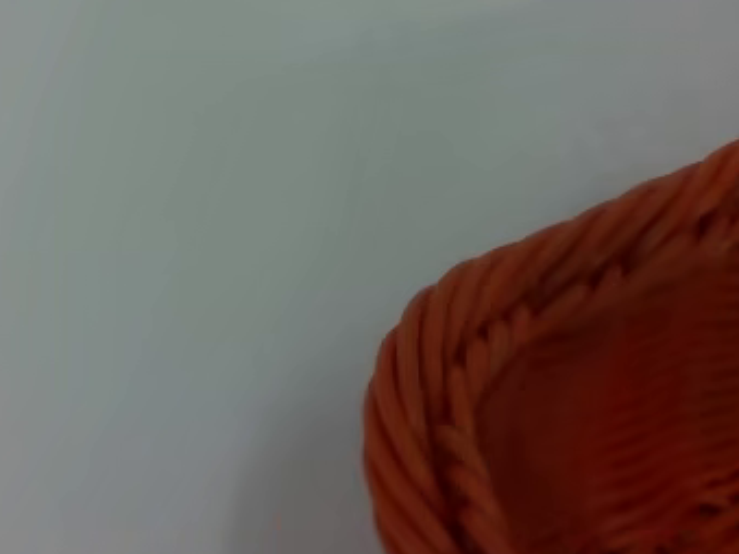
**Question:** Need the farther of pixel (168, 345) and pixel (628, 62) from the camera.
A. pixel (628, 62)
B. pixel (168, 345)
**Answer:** A

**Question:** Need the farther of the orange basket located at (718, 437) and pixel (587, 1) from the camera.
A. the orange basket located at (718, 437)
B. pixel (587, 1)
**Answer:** B

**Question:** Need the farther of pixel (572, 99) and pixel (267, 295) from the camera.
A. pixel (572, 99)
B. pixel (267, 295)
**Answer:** A

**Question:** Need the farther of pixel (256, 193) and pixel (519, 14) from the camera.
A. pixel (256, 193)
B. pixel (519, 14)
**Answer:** B

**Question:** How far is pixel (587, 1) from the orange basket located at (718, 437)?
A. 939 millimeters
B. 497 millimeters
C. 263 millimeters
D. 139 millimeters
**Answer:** D

